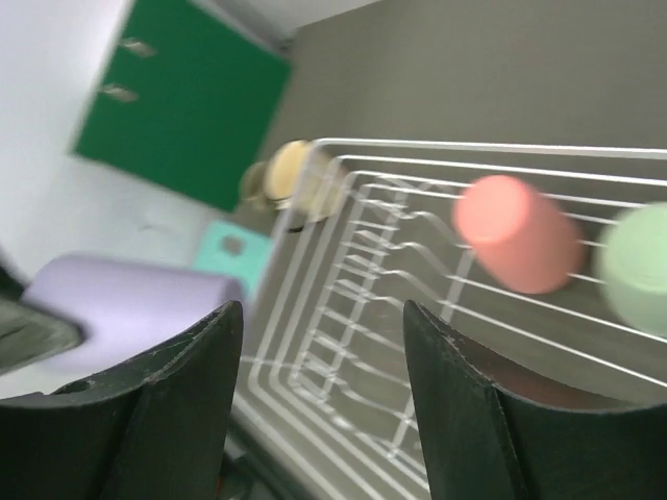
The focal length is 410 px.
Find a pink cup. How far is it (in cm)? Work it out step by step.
Location: (526, 244)
Endpoints: (484, 267), (551, 200)
Span in the image = √((551 − 484)² + (267 − 200)²) = 95 px
Actual span ≈ 6.9 cm
Depth = focal length × actual span / span in the image = 410 × 6.9 / 95 = 29.8 cm
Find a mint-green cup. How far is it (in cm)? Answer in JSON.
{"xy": [631, 263], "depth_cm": 22.5}
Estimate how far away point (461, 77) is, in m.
0.501
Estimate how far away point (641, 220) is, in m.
0.228
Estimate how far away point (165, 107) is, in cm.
68.0
